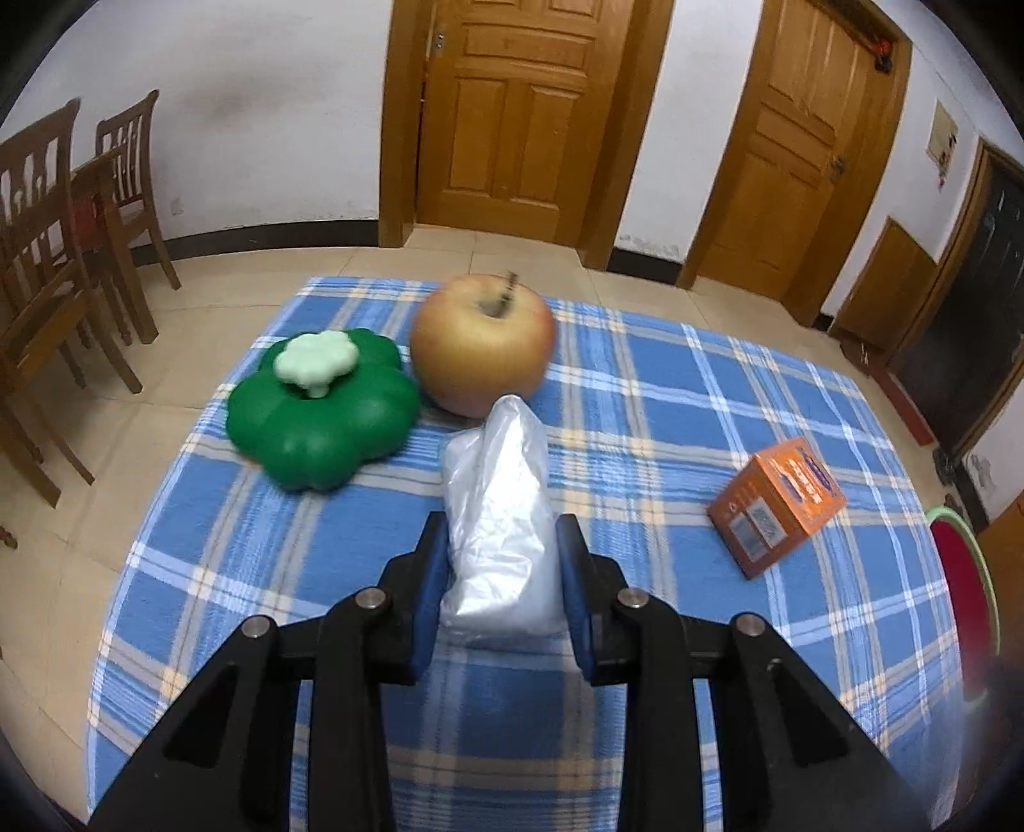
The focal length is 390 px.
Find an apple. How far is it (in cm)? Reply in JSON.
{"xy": [481, 342], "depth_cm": 15.6}
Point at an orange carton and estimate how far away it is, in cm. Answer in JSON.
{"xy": [784, 495], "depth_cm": 12.9}
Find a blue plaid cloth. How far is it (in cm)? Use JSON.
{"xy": [652, 411], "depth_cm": 21.4}
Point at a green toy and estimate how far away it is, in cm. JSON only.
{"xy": [311, 440], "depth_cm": 14.2}
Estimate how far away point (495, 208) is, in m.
1.597
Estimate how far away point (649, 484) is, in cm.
18.0
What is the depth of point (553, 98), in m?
1.194
